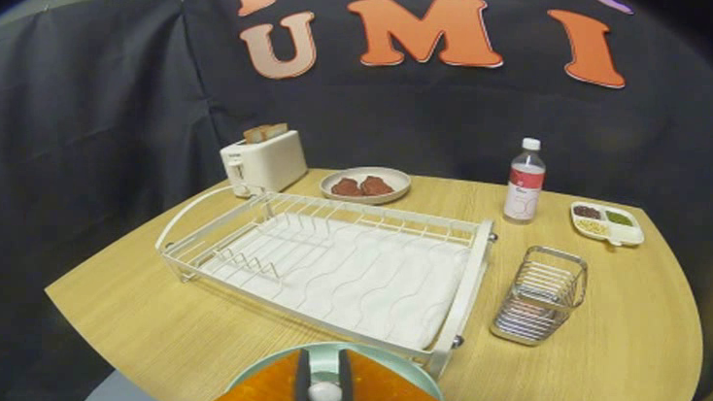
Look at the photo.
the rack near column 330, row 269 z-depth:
17 in
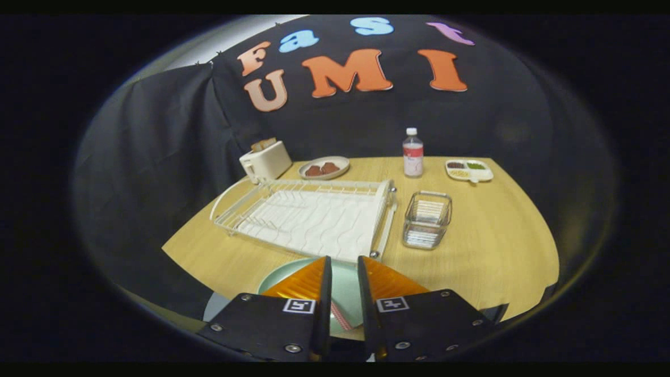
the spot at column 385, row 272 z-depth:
4 in
